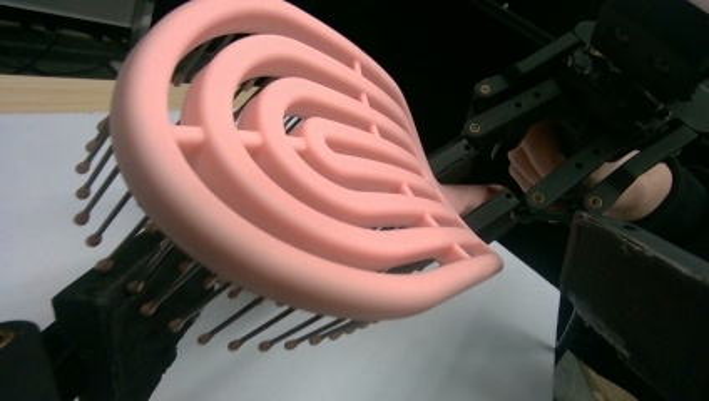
the spot at (442, 340) rearward offset from the spot at (378, 363): 0.059 meters
distance camera to the spot at (109, 42): 1.815 meters
camera range to the spot at (306, 370): 0.252 meters
depth of the spot at (24, 17): 1.553 meters
the spot at (22, 174) depth value: 0.257 meters
